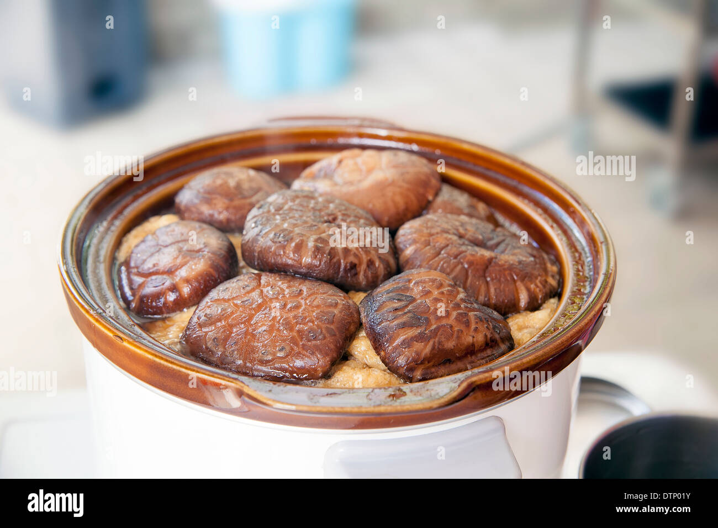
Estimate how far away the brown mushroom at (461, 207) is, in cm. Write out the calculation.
Edges: (424, 211), (498, 223)
True size ≈ 4.2 cm
Apparent size = √((498 − 424)² + (223 − 211)²) = 75 px
Focal length ≈ 1100 px
Distance = focal length × true size ÷ apparent size = 1100 × 4.2 ÷ 75 = 61.6 cm
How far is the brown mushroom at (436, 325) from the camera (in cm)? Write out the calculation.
Edges: (388, 370), (500, 315)
True size ≈ 5.8 cm
Apparent size = √((500 − 388)² + (370 − 315)²) = 125 px
Distance = focal length × true size ÷ apparent size = 1100 × 5.8 ÷ 125 = 51.0 cm
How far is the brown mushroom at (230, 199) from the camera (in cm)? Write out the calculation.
Edges: (182, 188), (286, 188)
True size ≈ 5.7 cm
Apparent size = 286 − 182 = 104 px
Distance = focal length × true size ÷ apparent size = 1100 × 5.7 ÷ 104 = 60.3 cm
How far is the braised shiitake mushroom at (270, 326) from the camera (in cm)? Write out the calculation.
Edges: (194, 310), (350, 341)
True size ≈ 7.4 cm
Apparent size = √((350 − 194)² + (341 − 310)²) = 159 px
Distance = focal length × true size ÷ apparent size = 1100 × 7.4 ÷ 159 = 51.2 cm
